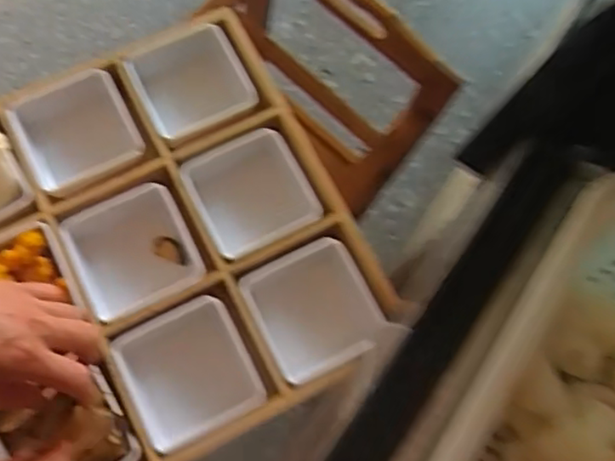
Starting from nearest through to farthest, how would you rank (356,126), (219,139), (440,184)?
(219,139) < (356,126) < (440,184)

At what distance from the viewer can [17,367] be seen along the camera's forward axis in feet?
1.251

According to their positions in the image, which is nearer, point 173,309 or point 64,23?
point 173,309

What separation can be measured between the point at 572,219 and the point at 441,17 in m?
1.061

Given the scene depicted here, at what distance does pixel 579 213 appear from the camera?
378 mm

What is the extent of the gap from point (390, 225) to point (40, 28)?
0.794 metres

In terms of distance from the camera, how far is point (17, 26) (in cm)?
121.9

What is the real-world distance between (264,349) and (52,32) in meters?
0.990

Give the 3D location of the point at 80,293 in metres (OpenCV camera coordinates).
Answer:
(-0.179, 0.049, 0.488)

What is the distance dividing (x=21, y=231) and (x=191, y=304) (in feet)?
0.486

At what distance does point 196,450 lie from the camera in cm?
46.8

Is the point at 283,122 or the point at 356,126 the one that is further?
the point at 356,126

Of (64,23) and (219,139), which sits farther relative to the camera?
(64,23)

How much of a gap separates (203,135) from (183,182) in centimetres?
4.5

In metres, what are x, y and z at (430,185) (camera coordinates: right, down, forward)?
(0.230, -0.085, 1.216)

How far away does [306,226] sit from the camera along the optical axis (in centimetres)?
51.3

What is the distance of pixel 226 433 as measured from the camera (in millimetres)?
474

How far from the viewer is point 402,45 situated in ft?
1.864

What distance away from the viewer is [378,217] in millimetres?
1199

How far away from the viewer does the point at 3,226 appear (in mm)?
486

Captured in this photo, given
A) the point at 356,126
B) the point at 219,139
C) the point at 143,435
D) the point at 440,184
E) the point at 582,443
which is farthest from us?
the point at 440,184

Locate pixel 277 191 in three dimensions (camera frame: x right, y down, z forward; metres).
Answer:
(-0.026, -0.033, 0.538)
